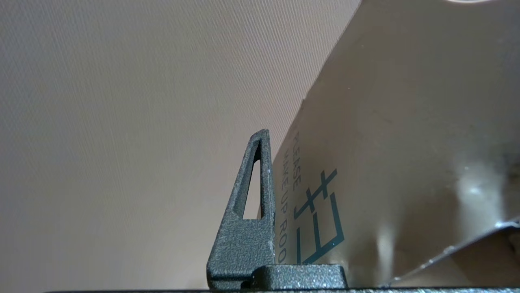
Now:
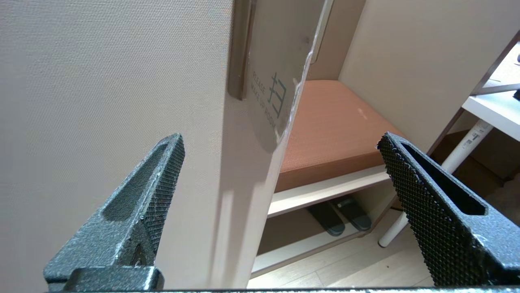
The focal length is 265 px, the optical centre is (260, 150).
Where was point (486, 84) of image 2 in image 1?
out of view
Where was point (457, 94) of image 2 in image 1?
out of view
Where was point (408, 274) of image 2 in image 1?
out of view
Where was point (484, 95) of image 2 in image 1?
out of view
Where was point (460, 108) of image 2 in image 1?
out of view
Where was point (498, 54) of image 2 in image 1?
out of view
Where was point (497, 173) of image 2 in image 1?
out of view
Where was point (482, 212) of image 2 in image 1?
on the gripper
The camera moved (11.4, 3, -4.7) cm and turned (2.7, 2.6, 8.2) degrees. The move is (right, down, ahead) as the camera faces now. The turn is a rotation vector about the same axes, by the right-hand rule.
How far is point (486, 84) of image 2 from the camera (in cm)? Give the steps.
Match in image 1: out of view, so can't triangulate
Depth by eye ≈ 73.5 cm
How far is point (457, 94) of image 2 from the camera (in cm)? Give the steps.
Match in image 1: out of view, so can't triangulate
Depth by eye ≈ 75.3 cm
